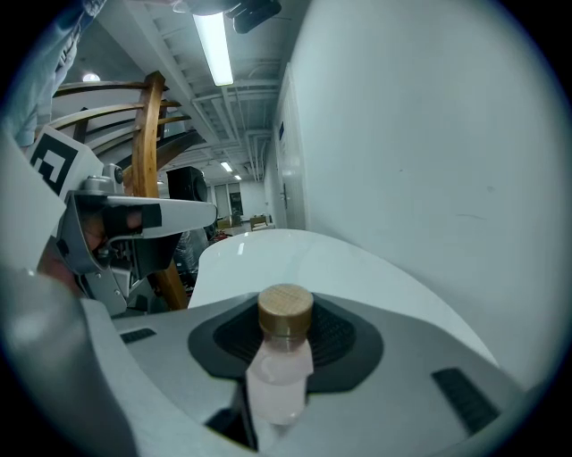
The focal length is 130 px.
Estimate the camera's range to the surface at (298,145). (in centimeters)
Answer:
roughly 78.7 cm
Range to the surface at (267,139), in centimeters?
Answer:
roughly 187.4 cm
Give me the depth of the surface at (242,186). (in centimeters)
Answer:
roughly 314.3 cm
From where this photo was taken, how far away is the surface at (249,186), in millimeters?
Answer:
roughly 3166 mm
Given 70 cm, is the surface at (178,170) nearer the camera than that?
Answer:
no
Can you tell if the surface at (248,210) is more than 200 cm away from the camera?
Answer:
yes
